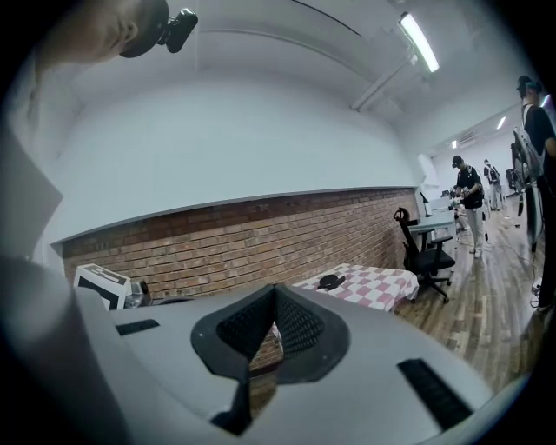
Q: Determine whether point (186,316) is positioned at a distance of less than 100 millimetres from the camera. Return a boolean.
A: True
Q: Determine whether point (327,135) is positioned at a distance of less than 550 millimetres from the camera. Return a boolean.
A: False
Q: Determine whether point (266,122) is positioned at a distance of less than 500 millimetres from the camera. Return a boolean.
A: False
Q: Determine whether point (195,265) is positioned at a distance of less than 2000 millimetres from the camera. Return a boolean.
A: True
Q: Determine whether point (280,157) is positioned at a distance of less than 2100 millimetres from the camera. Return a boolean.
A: True
